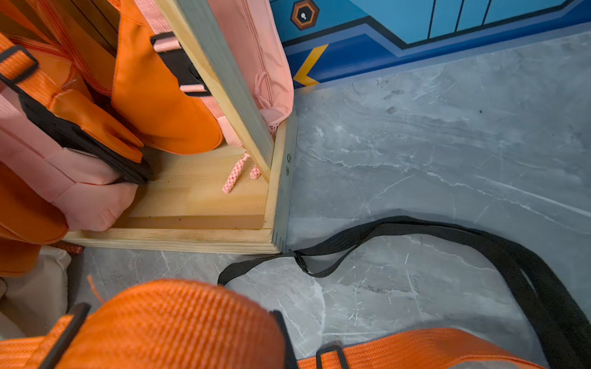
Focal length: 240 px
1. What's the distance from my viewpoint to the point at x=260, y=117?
31.1 centimetres or so.
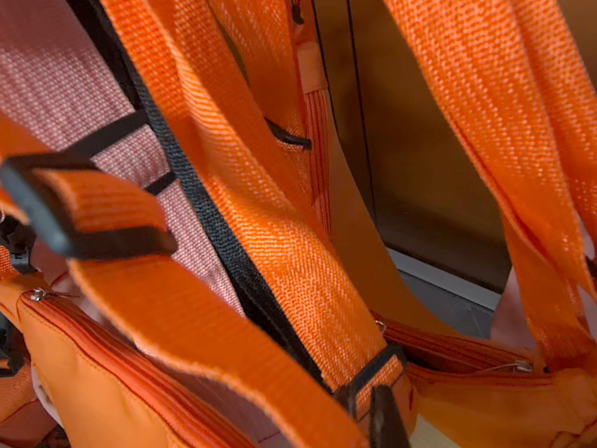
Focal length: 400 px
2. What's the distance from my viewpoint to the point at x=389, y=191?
44.4 centimetres or so.
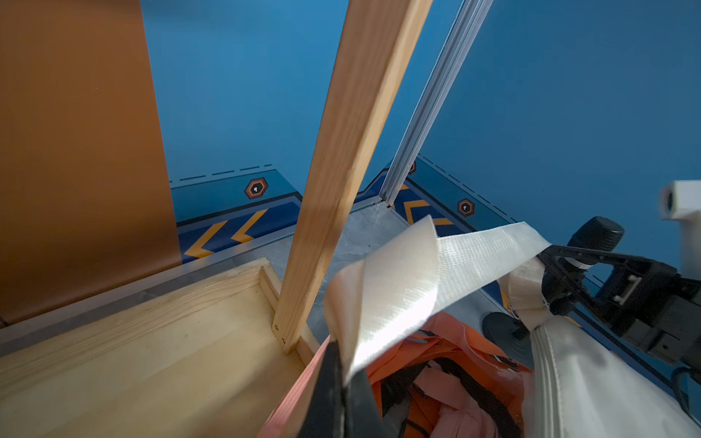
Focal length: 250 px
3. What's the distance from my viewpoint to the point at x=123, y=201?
31.3 centimetres or so.
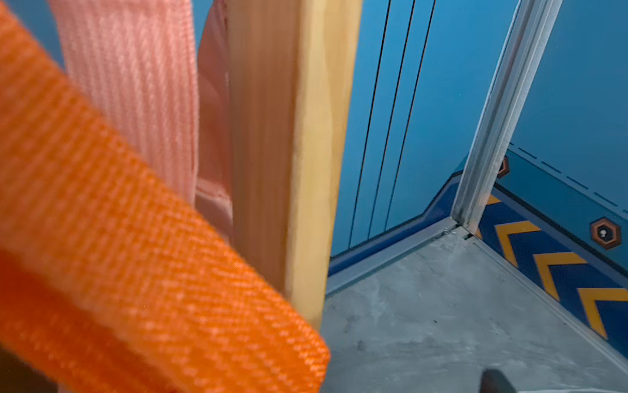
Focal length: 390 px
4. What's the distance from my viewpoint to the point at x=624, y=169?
47.4 centimetres or so.
